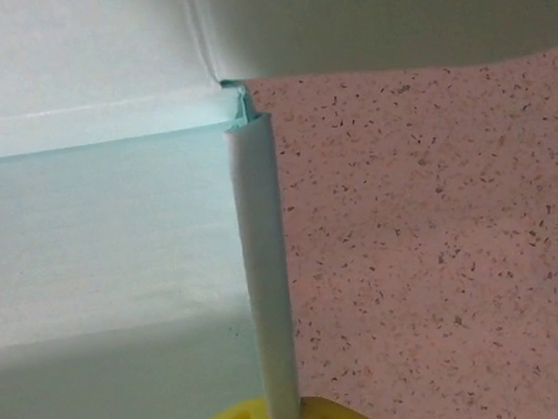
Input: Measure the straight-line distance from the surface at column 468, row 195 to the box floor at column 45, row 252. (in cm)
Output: 20.8 cm
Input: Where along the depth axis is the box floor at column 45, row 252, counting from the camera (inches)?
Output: 4.5 in
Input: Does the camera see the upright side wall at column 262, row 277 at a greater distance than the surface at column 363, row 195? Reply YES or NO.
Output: NO
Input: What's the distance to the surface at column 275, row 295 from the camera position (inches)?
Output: 2.8 in
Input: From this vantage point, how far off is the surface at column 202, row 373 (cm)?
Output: 11.8 cm
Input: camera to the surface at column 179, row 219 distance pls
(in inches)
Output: 4.4 in
